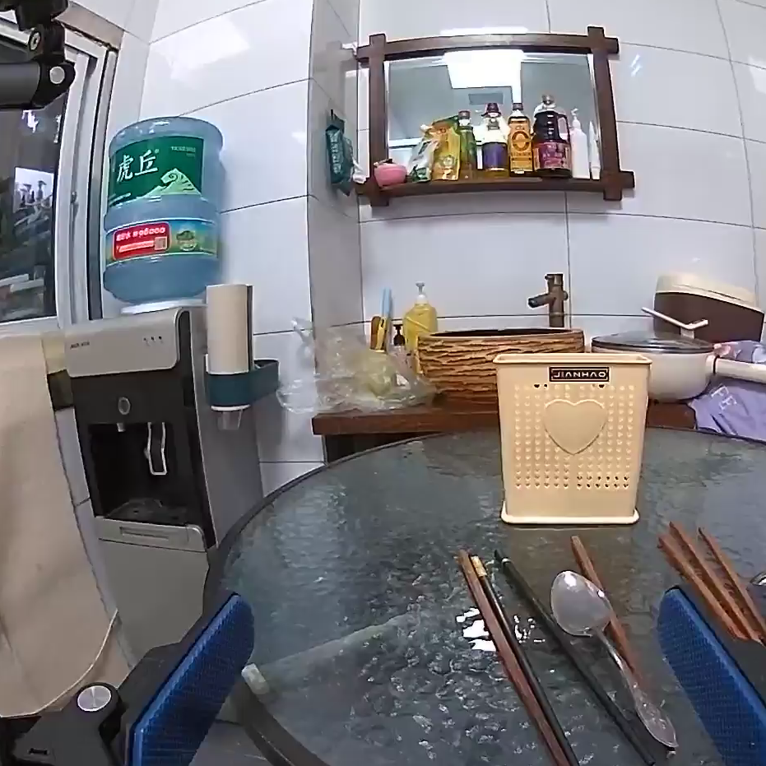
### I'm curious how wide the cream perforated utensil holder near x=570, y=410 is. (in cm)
13.2 centimeters

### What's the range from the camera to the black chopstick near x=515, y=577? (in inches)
15.0 inches

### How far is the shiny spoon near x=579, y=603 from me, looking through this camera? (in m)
0.315 meters

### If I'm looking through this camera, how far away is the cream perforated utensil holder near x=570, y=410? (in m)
0.443 meters

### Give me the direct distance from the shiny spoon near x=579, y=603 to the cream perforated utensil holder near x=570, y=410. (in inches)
7.4 inches

